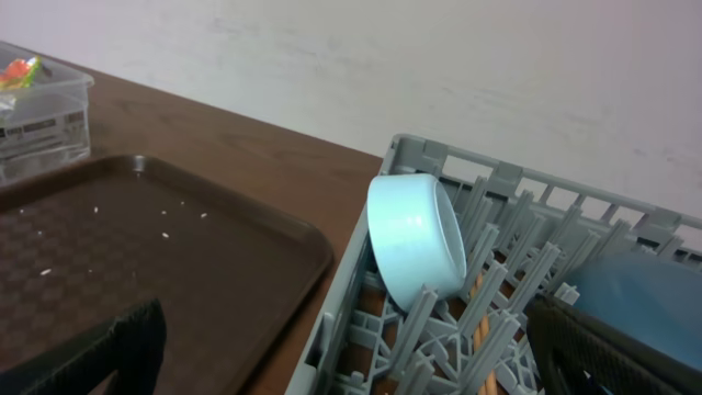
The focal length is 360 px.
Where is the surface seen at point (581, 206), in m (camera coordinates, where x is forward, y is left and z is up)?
(0.480, -0.319, -0.015)

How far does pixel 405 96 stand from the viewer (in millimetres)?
567

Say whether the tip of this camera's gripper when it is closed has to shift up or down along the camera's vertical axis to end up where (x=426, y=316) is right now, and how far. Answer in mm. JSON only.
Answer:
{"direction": "down", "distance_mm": 45}

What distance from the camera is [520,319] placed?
0.326 metres

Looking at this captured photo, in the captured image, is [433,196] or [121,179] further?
[121,179]

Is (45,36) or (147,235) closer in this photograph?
(147,235)

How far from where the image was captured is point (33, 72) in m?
0.383

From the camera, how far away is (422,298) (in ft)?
0.749

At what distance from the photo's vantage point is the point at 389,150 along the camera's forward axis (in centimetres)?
40.1

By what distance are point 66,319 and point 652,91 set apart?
698 mm

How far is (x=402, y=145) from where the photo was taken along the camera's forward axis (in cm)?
45.3

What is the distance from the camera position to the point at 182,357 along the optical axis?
9.64 inches

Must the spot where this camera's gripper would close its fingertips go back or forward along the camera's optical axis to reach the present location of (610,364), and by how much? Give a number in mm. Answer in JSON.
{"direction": "back", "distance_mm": 29}

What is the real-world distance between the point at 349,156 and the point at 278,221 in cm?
23.8

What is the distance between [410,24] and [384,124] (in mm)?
156

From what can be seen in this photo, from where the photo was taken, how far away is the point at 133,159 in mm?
430

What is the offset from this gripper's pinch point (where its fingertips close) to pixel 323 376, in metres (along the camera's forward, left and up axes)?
(0.084, 0.012, -0.057)

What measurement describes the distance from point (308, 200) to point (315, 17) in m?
0.298

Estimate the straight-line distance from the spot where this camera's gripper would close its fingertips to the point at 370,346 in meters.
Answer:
0.205

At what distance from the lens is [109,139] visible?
0.484 metres

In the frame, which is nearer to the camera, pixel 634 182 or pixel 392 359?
pixel 392 359

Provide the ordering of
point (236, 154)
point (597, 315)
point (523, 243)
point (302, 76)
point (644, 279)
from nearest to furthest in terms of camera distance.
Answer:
1. point (597, 315)
2. point (644, 279)
3. point (523, 243)
4. point (236, 154)
5. point (302, 76)

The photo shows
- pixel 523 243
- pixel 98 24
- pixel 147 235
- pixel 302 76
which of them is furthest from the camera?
pixel 98 24

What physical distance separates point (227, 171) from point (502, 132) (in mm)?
415

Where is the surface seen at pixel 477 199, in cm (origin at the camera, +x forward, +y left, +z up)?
(44.6, -16.3, -0.4)

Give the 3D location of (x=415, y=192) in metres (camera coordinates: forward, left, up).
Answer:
(0.274, -0.052, 0.003)

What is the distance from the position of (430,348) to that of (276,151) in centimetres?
38.0
